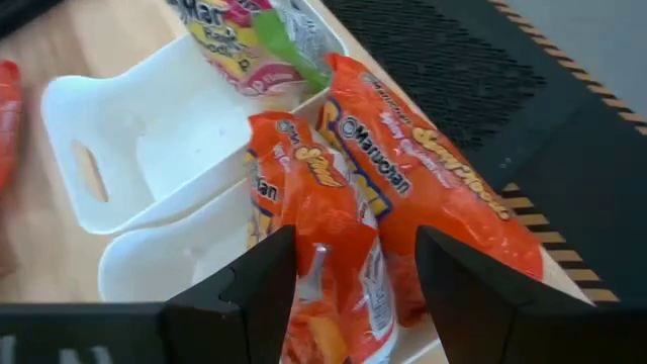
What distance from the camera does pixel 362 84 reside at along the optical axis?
168 millimetres

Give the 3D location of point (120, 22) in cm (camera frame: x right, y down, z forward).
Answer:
(-23.3, -18.4, 36.4)

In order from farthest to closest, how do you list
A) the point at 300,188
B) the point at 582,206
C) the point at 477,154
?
the point at 582,206, the point at 477,154, the point at 300,188

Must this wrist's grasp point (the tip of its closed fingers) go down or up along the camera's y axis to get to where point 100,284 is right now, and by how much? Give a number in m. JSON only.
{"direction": "down", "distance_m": 0.036}

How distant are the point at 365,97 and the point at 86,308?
14.9 centimetres

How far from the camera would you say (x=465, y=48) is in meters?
0.589

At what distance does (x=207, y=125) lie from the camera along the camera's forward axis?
30.1cm

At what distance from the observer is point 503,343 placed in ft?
0.198

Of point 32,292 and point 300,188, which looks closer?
point 300,188

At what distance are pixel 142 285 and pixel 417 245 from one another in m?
0.180

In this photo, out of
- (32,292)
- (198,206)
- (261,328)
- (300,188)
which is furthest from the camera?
(32,292)

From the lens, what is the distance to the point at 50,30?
0.379 metres

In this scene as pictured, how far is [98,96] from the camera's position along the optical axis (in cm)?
25.8

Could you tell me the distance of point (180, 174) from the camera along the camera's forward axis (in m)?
0.289

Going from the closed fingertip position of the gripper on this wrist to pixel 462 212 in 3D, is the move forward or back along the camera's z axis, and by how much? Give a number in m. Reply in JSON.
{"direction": "forward", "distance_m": 0.029}

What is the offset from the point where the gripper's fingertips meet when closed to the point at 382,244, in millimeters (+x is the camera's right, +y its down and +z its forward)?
(15, 8, 43)

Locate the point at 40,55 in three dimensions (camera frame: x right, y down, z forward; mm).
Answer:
(-329, -150, 370)

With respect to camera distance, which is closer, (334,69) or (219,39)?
(334,69)

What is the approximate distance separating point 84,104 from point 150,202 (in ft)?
0.295

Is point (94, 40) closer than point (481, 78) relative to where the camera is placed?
Yes

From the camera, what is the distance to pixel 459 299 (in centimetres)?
7.7

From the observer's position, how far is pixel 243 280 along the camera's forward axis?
67 mm

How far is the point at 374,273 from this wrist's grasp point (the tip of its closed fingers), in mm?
12

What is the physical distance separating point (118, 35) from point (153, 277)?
0.964 ft

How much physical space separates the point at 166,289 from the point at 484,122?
0.520 m

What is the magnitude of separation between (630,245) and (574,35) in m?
0.901

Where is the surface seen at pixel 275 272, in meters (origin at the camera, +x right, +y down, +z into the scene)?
(-0.012, 0.020, 0.077)
